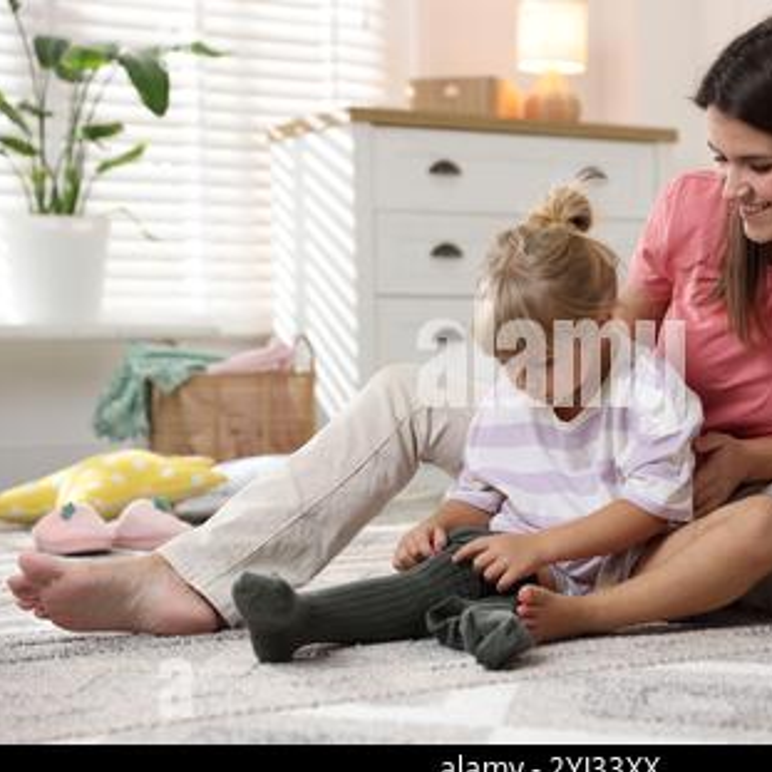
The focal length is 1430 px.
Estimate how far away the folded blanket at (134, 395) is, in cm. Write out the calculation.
Edges: (182, 346), (99, 438)
Real size across the line of sight ~ 25.1 cm
Size in pixels = sqrt((182 - 99)**2 + (438 - 346)**2) = 124 px
Depth = focal length * real size / size in pixels = 1430 * 25.1 / 124 = 289.5 cm
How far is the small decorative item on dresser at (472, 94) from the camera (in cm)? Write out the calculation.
Edges: (410, 94), (520, 97)
Real size across the line of sight ~ 24.5 cm
Size in pixels = sqrt((520 - 410)**2 + (97 - 94)**2) = 110 px
Depth = focal length * real size / size in pixels = 1430 * 24.5 / 110 = 318.5 cm
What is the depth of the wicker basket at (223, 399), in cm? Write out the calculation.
Edges: (148, 441), (315, 389)
Real size across the line of sight ~ 35.3 cm
Size in pixels = sqrt((315 - 148)**2 + (441 - 389)**2) = 175 px
Depth = focal length * real size / size in pixels = 1430 * 35.3 / 175 = 288.5 cm
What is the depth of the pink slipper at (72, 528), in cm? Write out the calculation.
Edges: (31, 530), (114, 530)
Real size across the line of sight ~ 11.6 cm
Size in pixels = 114 - 31 = 83 px
Depth = focal length * real size / size in pixels = 1430 * 11.6 / 83 = 199.9 cm
